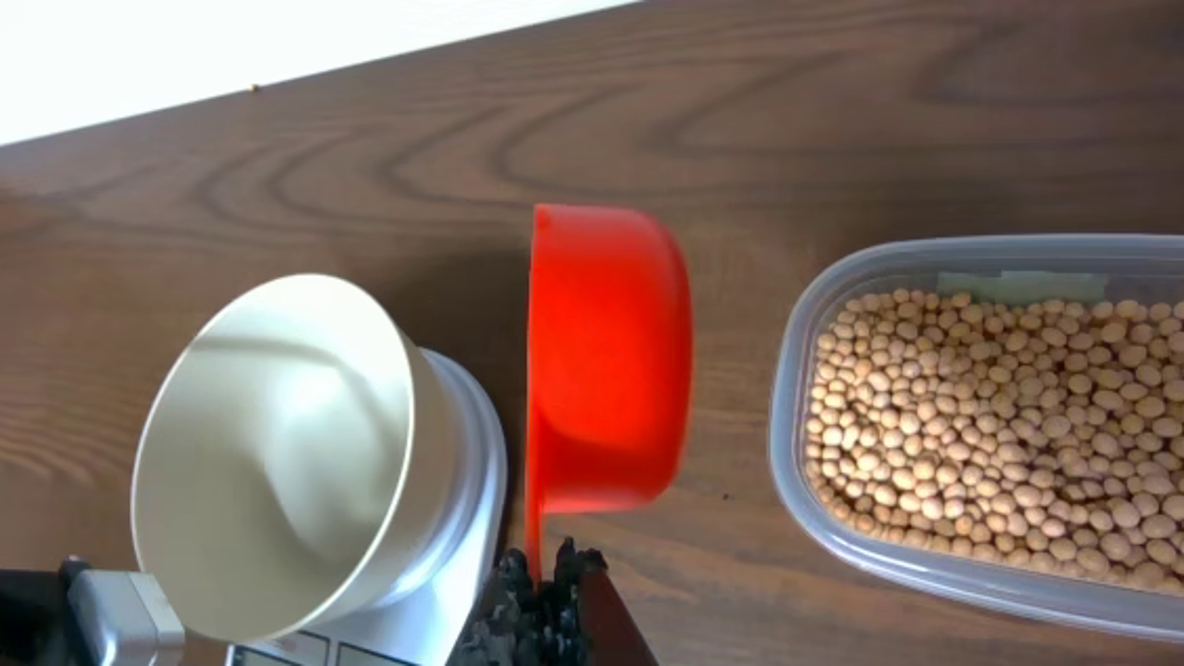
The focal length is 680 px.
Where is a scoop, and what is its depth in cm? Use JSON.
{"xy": [609, 297], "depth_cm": 9.6}
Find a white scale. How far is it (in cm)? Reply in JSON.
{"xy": [368, 658], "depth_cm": 34.2}
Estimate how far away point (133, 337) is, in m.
0.549
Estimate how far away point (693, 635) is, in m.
0.298
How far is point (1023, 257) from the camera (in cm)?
22.6
